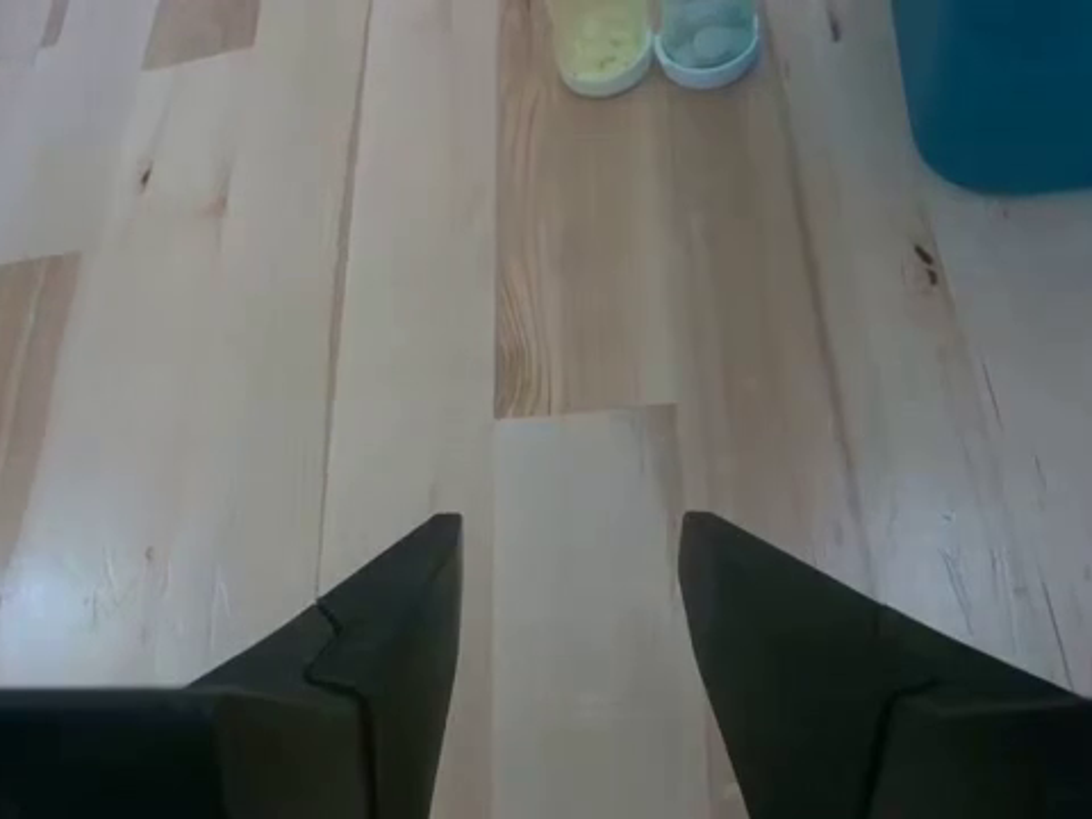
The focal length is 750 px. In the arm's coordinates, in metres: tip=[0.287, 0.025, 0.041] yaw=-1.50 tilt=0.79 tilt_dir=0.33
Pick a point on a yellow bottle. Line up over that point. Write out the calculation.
Yellow bottle: pixel (604, 42)
Where the gripper would land: (618, 600)
Error right in the picture ≈ 0.005 m
Error up in the picture ≈ 0.158 m
Picture right, in the arm's axes = (cos(yaw), sin(yaw)) = (cos(-1.50), sin(-1.50)) = (0.071, -0.997)
Picture up, in the arm's axes = (-sin(yaw), cos(yaw)) = (0.997, 0.071)
Move = error right · picture right + error up · picture up = 0.005 · (0.071, -0.997) + 0.158 · (0.997, 0.071) = (0.158, 0.006) m
New position = tip + move = (0.287, 0.025) + (0.158, 0.006) = (0.445, 0.031) m
Length of the move = √(0.158² + 0.006²) = 0.158 m
Lined up before the move (within 0.02 m)? 0.158 ≥ 0.02, so no
